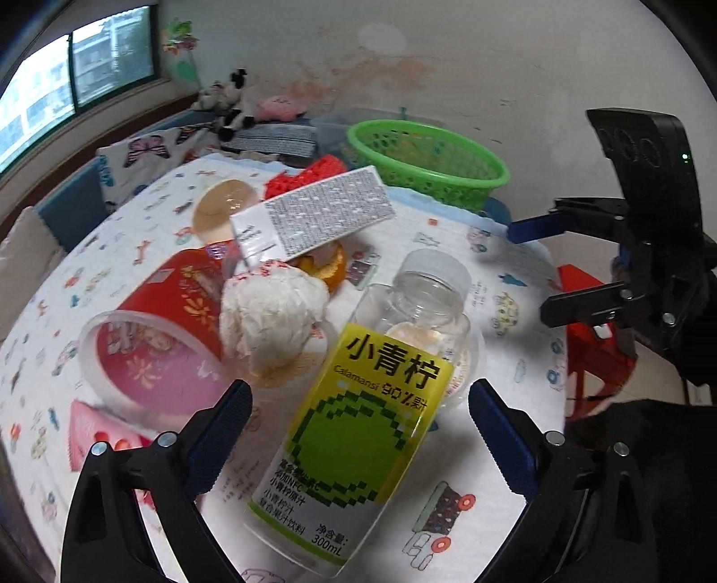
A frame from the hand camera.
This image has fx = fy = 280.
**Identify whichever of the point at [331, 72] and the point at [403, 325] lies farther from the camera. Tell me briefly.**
Probably the point at [331, 72].

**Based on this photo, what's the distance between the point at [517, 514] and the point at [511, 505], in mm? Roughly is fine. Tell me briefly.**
Looks like 10 mm.

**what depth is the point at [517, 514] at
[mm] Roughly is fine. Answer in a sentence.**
Its depth is about 115 mm.

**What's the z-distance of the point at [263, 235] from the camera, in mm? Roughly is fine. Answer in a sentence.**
The point at [263, 235] sits about 153 mm away.

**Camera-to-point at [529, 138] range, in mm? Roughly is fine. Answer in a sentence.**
The point at [529, 138] sits about 742 mm away.

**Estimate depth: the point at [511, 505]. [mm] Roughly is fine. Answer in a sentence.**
That's 120 mm.

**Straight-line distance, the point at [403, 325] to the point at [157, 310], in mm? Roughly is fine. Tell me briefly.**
Close to 110 mm.

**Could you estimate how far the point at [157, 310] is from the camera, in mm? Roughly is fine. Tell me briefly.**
99 mm or so.

